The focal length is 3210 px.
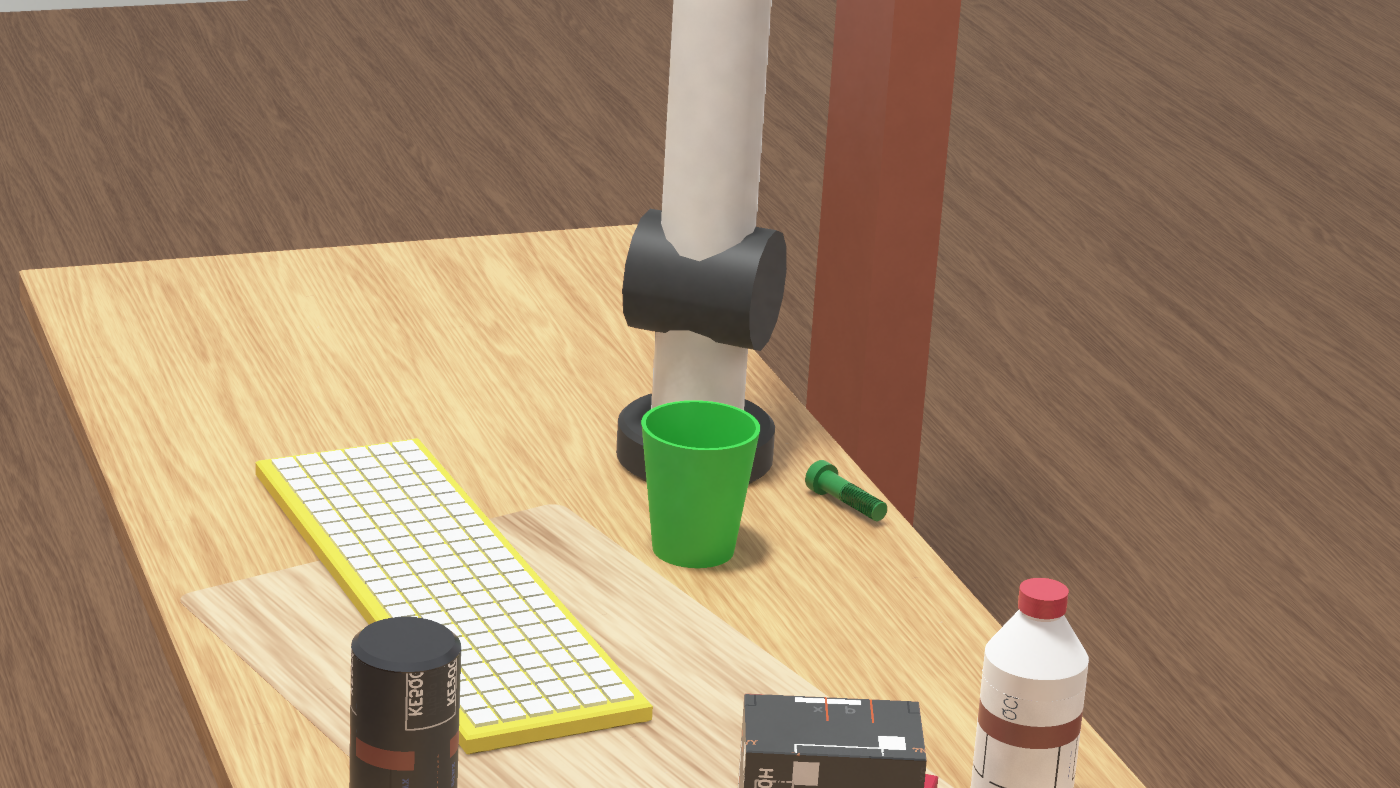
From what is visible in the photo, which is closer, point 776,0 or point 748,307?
point 748,307

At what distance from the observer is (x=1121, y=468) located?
466.6cm

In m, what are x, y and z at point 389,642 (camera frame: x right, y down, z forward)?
(-0.186, 0.149, 1.921)

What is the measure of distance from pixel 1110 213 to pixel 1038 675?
147.51 inches

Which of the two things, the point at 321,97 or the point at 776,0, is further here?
the point at 776,0

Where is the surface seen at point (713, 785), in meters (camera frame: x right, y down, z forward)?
(0.009, 0.248, 2.026)

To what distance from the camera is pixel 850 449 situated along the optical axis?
3625 millimetres

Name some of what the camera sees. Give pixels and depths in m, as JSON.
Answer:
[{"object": "bolt", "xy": [843, 490], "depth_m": 2.395}, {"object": "bottle", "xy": [1031, 695], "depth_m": 1.964}]

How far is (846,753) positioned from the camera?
1.748 metres

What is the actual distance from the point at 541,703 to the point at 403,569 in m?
0.207

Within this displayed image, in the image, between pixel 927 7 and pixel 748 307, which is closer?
pixel 748 307

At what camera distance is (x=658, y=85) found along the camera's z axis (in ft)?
20.159

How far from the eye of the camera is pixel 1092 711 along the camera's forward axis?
4002 millimetres

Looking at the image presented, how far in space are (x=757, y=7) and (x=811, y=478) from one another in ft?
1.190

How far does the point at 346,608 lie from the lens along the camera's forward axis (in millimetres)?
2215

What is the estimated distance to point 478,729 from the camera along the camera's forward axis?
204.6 centimetres

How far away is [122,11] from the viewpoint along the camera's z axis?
6.380 metres

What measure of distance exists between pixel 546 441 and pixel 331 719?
46.0 cm
